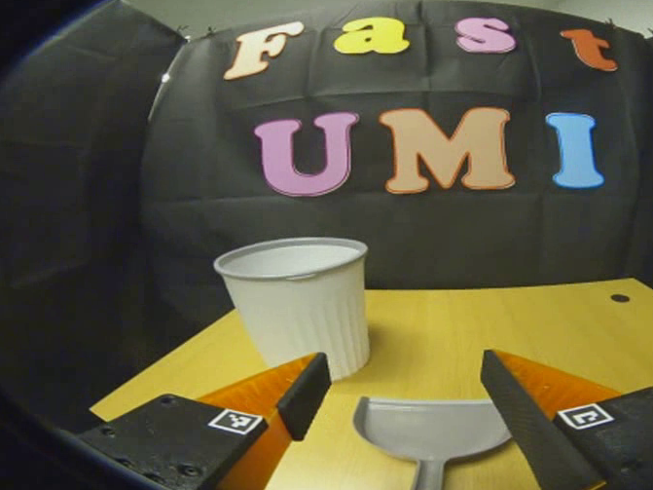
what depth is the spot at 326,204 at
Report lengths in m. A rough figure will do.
around 0.70 meters
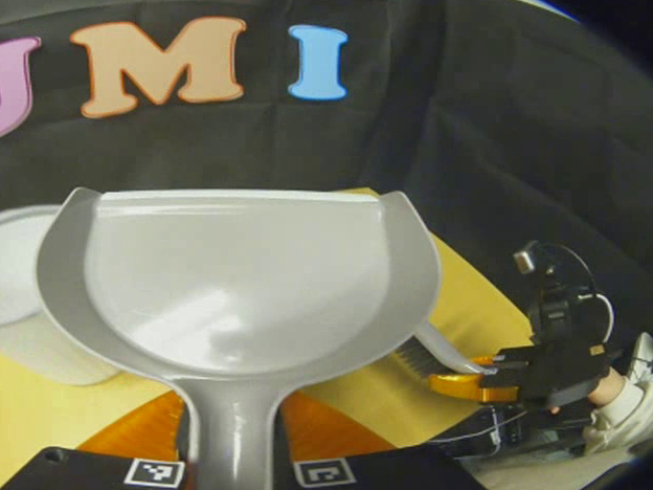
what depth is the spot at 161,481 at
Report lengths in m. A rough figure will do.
around 0.05 meters
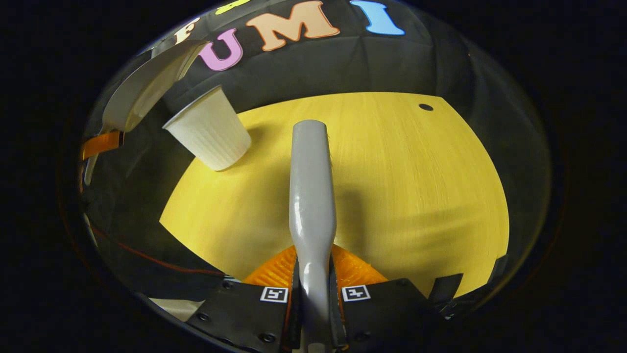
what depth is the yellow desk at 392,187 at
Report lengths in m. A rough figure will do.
around 0.25 meters
